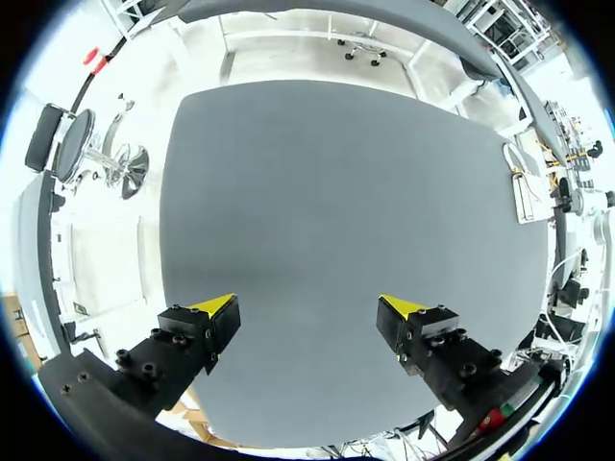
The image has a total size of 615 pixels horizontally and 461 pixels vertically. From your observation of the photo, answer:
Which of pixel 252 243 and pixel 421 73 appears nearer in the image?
pixel 252 243

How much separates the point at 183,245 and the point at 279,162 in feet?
0.576

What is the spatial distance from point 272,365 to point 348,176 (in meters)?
0.293

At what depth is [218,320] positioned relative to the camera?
0.084 metres

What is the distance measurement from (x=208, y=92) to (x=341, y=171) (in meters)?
0.267

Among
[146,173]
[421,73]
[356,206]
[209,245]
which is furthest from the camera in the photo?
[421,73]

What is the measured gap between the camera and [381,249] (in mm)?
270

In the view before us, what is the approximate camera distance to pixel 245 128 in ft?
0.861

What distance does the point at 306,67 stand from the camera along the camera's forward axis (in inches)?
44.39

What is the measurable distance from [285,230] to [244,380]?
242mm

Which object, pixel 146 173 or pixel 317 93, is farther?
pixel 146 173

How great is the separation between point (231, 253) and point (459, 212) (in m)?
0.380

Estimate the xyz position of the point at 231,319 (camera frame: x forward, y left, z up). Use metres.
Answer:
(0.098, 0.042, -0.050)

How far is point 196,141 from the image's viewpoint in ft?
0.832

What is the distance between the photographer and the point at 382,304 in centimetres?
10.1

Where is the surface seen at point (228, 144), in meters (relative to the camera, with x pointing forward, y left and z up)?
(0.258, 0.113, 0.120)

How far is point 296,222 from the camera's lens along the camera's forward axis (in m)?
0.261

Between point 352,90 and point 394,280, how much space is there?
0.317 m

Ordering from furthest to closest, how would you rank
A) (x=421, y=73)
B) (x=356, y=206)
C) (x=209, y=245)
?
(x=421, y=73) > (x=356, y=206) > (x=209, y=245)

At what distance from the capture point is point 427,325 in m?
0.062

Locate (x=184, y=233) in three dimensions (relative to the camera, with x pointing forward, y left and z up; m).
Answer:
(0.244, 0.168, -0.008)

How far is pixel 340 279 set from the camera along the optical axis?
0.858 feet
